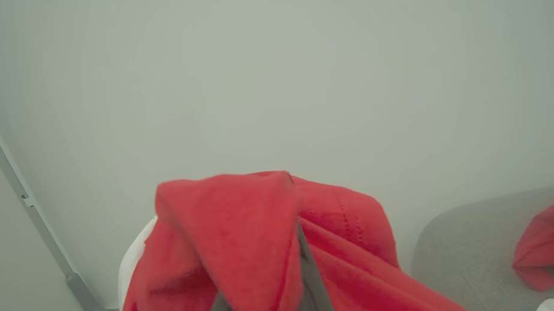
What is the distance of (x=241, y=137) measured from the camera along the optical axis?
634 millimetres

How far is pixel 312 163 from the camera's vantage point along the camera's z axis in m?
0.631

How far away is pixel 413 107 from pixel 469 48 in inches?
5.12

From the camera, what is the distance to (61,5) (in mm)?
591

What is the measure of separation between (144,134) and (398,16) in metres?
0.567

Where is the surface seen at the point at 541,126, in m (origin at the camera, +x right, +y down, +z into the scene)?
(0.482, -0.054, 0.540)

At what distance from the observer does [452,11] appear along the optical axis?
50.0cm

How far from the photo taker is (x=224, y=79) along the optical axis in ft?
1.962

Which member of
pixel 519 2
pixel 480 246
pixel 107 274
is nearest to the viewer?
pixel 480 246

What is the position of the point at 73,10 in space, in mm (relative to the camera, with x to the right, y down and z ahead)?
(-420, -301, 591)

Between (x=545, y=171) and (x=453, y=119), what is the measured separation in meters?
0.212

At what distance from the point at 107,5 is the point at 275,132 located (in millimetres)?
424

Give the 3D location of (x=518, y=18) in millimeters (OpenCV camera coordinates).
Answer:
(397, -225, 488)

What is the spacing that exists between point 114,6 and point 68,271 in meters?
0.730

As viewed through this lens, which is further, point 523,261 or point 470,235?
point 470,235

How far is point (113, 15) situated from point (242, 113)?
1.070 ft

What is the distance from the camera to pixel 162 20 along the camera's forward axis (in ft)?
1.886

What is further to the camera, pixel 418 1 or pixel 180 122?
pixel 180 122

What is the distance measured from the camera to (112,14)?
1.920ft

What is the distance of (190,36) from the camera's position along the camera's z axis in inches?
22.74

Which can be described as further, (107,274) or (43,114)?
(107,274)

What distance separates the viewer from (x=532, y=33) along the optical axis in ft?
1.613

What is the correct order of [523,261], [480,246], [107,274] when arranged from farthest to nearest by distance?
[107,274] → [480,246] → [523,261]
